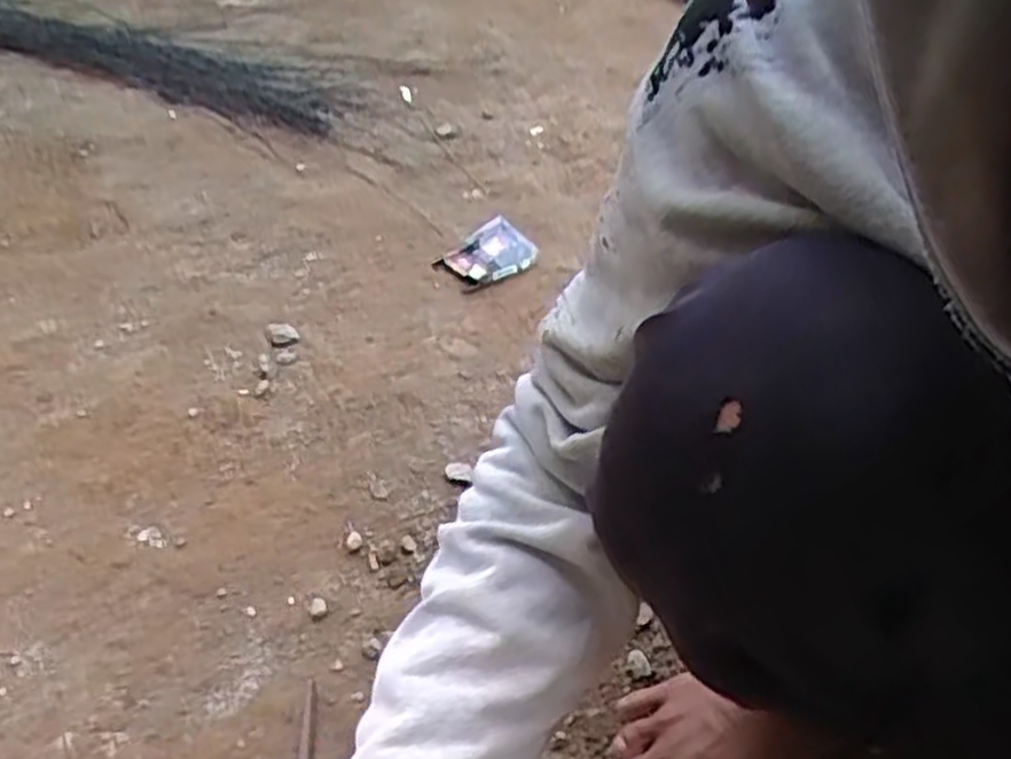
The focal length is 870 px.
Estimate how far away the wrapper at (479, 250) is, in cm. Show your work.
Opposite edges: (432, 265), (538, 249)
True span ≈ 10.7 cm
Span in the image = √((538 - 432)² + (265 - 249)²) = 107 px
Distance = focal length · true span / span in the image = 870 · 10.7 / 107 = 87.0 cm
